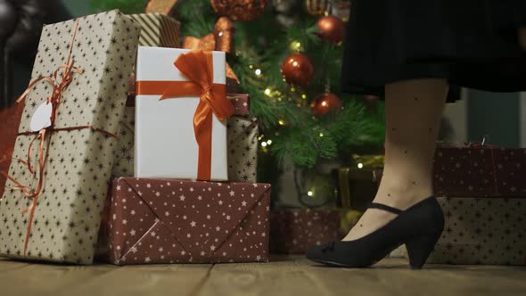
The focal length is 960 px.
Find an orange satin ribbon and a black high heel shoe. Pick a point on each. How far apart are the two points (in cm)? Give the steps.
Orange satin ribbon: pixel (206, 102), depth ≈ 175.2 cm
Black high heel shoe: pixel (390, 237), depth ≈ 161.1 cm
Gap in the image plane ≈ 39.4 cm
Depth gap = 175.2 − 161.1 = 14.1 cm
Straight-line distance = √(gap in the image plane² + depth gap²) = √(39.4² + 14.1²) = 41.8 cm
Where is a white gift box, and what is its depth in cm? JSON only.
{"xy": [174, 121], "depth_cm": 173.1}
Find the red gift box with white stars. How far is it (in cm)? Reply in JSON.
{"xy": [186, 222], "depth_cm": 169.4}
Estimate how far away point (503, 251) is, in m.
1.80
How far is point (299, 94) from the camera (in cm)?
226.3
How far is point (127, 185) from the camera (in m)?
1.66
